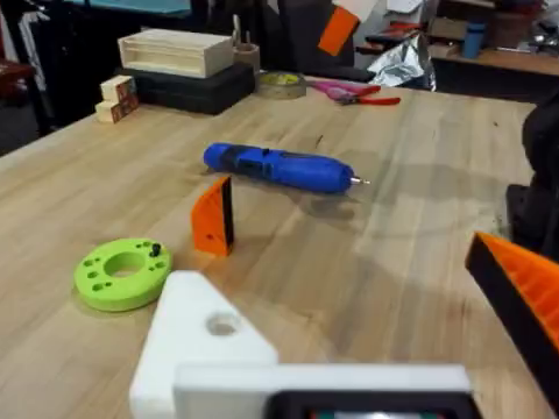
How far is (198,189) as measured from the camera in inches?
21.90

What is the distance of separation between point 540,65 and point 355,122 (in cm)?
128.5

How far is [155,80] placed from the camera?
780 mm

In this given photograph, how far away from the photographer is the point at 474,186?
57.5cm

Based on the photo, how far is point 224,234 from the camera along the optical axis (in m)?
0.427

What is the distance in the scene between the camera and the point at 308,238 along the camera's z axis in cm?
47.2

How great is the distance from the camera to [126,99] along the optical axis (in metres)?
0.767

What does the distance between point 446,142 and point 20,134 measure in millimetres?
2868

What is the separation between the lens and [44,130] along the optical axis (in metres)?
2.548

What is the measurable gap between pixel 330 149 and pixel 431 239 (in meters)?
0.248

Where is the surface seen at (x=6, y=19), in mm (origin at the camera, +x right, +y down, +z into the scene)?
(-1534, -1069, 2375)

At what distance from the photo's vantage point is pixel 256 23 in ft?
5.072

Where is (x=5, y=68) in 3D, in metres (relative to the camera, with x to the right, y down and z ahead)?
(-0.882, -0.455, 1.358)

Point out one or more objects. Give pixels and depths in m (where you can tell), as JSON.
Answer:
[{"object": "bare white holder", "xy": [196, 338]}, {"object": "small black screw", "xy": [155, 247], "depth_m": 0.408}, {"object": "blue screwdriver", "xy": [278, 167], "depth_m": 0.542}]

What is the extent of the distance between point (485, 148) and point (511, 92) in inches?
56.87

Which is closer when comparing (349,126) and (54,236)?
(54,236)

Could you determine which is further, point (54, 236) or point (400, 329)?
point (54, 236)

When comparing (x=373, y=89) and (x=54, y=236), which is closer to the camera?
(x=54, y=236)
